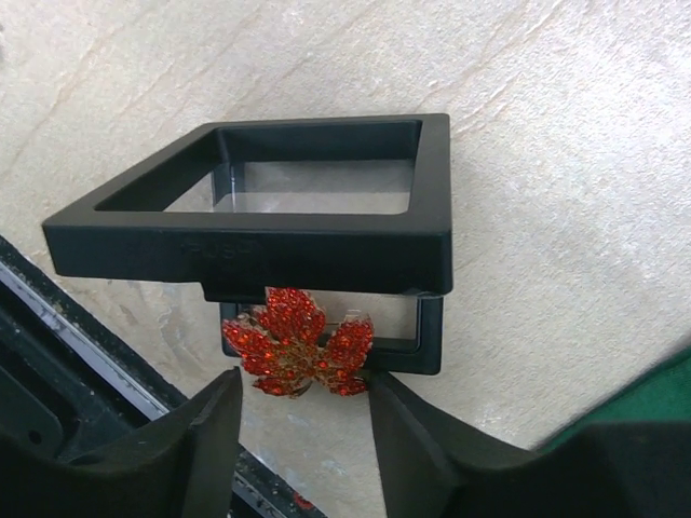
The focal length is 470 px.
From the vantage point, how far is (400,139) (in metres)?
0.126

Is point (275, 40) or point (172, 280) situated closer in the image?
point (172, 280)

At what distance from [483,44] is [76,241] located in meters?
0.113

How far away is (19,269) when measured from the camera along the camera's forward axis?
0.597 ft

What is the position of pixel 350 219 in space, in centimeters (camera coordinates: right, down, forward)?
(0.1, -0.6, 7.3)

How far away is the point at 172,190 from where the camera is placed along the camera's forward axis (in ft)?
0.359

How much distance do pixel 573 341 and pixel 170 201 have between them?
11.9cm

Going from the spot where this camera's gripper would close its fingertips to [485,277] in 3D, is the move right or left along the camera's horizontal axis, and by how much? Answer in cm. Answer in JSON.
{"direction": "right", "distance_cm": 5.4}

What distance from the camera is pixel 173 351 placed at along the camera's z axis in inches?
6.61

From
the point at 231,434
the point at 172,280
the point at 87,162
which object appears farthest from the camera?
the point at 87,162

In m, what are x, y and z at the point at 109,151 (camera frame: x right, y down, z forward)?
(-0.082, -0.037, 0.157)

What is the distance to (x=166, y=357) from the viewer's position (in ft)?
0.554

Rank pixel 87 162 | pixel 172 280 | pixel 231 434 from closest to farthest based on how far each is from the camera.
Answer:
pixel 172 280 < pixel 231 434 < pixel 87 162

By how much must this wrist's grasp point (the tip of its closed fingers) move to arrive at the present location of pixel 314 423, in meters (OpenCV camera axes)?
(0.002, 0.020, 0.018)

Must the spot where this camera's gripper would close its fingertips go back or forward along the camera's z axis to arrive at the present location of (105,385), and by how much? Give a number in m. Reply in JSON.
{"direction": "forward", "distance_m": 0.036}

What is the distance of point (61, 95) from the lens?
6.14 inches

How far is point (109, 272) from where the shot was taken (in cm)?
7.9

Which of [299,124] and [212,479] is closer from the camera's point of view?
[212,479]

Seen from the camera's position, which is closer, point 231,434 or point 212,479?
point 212,479

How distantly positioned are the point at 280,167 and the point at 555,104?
0.261 ft

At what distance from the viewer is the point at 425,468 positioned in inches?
2.92

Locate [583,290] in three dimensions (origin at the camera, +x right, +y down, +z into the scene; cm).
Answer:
(6.7, 0.9, 13.7)

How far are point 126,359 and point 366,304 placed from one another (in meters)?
0.101

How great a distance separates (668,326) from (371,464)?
0.100 metres

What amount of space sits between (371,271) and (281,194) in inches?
3.27

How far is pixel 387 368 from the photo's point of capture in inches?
5.49

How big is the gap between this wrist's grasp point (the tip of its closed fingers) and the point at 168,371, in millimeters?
59
